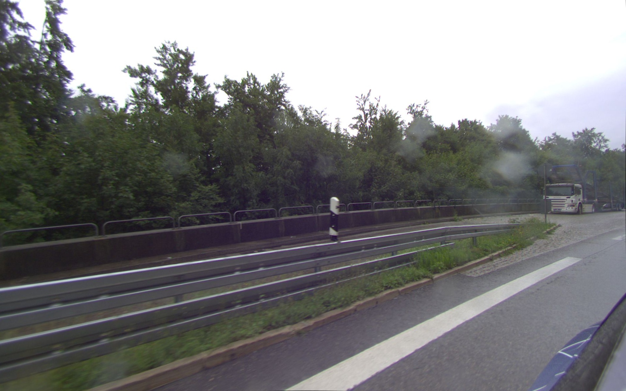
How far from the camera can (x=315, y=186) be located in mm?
19930

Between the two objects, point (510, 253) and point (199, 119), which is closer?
point (510, 253)

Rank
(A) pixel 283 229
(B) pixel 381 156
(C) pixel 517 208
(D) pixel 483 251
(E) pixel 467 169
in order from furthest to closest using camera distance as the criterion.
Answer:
(E) pixel 467 169 > (C) pixel 517 208 > (B) pixel 381 156 > (A) pixel 283 229 > (D) pixel 483 251

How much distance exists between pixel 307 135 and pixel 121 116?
1575 cm

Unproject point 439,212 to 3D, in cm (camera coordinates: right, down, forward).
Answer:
(842, 129, 2077)

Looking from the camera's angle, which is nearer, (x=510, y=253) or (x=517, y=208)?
(x=510, y=253)

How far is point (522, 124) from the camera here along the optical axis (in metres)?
55.1

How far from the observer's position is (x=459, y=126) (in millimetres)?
57344

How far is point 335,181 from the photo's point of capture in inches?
917

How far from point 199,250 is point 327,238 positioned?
17.3 feet

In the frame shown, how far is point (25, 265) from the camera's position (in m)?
7.79

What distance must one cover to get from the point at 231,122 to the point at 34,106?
9.52 m

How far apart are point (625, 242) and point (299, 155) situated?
46.4ft

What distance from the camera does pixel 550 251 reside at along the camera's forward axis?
8499mm

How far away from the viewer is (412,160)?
87.0 feet

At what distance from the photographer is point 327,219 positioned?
573 inches

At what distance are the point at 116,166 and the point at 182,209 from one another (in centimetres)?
304

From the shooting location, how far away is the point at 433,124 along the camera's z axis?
45101 millimetres

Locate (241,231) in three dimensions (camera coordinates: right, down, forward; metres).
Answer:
(-2.44, 1.39, 11.70)

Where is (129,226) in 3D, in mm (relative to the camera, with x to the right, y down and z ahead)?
(-7339, 1376, 13228)

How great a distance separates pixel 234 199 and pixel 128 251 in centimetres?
915

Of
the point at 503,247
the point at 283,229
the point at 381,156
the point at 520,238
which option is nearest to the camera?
the point at 503,247

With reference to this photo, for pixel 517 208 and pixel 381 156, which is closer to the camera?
pixel 381 156
